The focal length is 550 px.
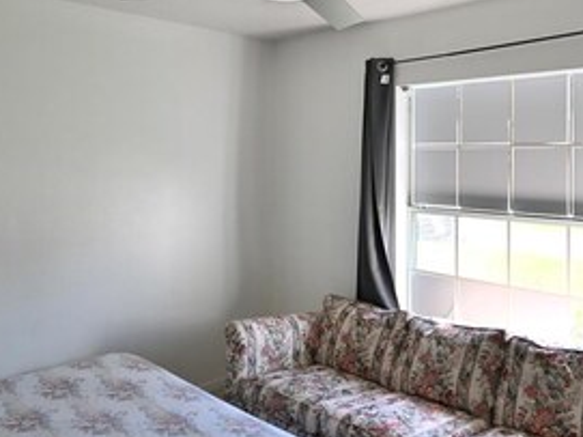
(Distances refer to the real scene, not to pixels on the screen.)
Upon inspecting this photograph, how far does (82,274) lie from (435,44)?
8.24ft

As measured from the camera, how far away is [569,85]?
9.20ft

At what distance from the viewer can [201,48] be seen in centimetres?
372

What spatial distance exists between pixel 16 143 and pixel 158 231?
3.39 feet

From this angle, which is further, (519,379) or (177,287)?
(177,287)

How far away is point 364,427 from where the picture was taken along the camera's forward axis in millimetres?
2561

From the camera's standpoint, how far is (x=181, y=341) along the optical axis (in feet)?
12.5

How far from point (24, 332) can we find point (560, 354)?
8.96 feet

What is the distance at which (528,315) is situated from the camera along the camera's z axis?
3.06 m

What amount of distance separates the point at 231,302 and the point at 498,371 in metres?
1.99

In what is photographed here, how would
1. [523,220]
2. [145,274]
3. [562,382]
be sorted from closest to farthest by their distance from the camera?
[562,382] < [523,220] < [145,274]

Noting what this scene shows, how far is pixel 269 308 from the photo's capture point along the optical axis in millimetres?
4272

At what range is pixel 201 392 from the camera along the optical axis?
105 inches

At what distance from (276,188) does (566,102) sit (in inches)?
82.8

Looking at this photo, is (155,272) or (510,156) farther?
(155,272)

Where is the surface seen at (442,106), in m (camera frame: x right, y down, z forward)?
(0.94, -0.72, 3.36)

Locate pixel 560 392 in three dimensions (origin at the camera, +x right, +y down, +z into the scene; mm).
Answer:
(1161, 730, 2484)

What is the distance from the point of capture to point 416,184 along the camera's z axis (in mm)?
3530

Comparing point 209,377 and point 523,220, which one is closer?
point 523,220

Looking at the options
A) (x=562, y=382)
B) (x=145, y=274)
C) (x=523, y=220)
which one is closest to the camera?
(x=562, y=382)

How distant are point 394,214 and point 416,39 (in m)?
1.10

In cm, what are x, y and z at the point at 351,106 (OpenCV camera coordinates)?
(41, -78, 364)

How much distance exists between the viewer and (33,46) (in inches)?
117
